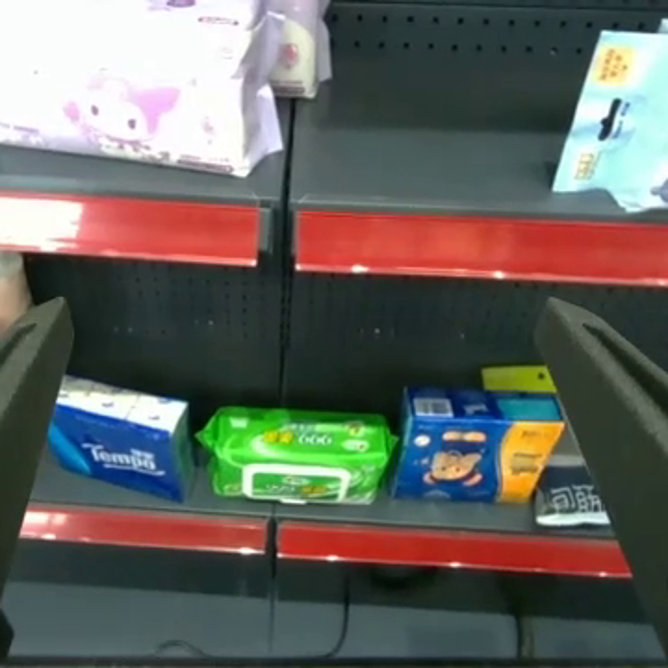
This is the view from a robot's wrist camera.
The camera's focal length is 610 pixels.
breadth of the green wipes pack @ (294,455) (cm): 9.8
